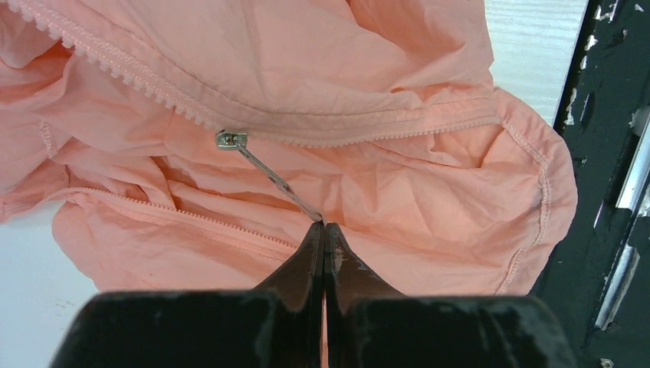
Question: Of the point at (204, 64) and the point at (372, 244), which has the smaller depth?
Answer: the point at (204, 64)

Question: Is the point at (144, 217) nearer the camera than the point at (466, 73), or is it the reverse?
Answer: the point at (466, 73)

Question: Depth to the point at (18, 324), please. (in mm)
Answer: approximately 409mm

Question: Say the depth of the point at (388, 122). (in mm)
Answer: approximately 158mm

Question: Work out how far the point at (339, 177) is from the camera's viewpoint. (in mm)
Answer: approximately 253mm

